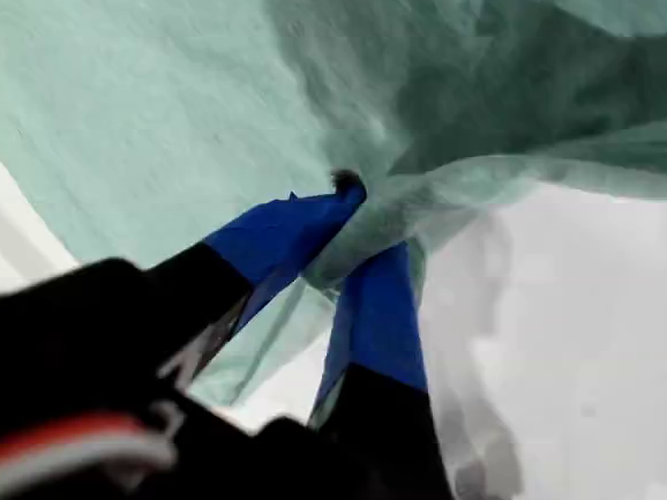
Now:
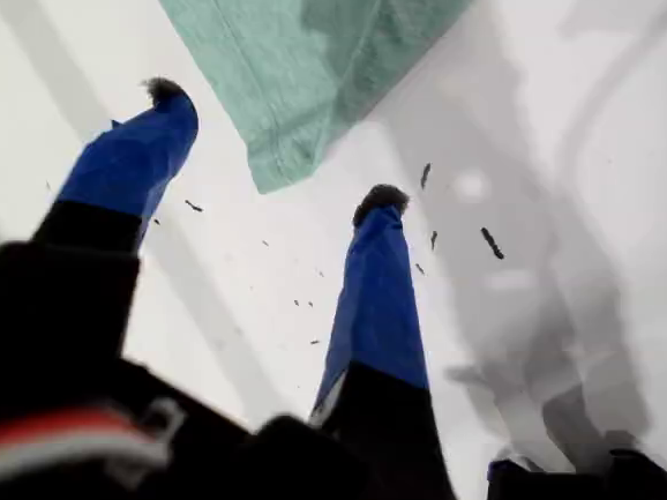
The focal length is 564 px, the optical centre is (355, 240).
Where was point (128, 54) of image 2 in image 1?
[33, 202]
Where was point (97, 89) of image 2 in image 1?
[11, 228]
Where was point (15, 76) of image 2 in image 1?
out of view
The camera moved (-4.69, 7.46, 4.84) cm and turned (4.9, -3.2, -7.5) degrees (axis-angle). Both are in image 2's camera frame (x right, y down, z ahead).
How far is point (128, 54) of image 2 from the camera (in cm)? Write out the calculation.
Match in image 1: (33, 202)
Lens distortion: small
Without the rotation = (33, 202) rotated by (-4.9, 3.2, 7.5) degrees = (79, 212)
Parallax in y = 212 − 54 = 158 px
Pixels from centre = 212 − 240 = -28 px
Depth = (focal length × move down − pixels from centre × move ahead) / parallax = (564 × 7.46 − (-28) × 4.84) / 158 = (4207.44 − (-135.52)) / 158 = 4342.96 / 158 = 27.5 cm
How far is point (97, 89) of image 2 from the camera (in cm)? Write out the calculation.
Match in image 1: (11, 228)
Lens distortion: small
Without the rotation = (11, 228) rotated by (-4.9, 3.2, 7.5) degrees = (54, 234)
Parallax in y = 234 − 89 = 145 px
Pixels from centre = 234 − 240 = -6 px
Depth = (focal length × move down − pixels from centre × move ahead) / parallax = (564 × 7.46 − (-6) × 4.84) / 145 = (4207.44 − (-29.04)) / 145 = 4236.48 / 145 = 29.2 cm
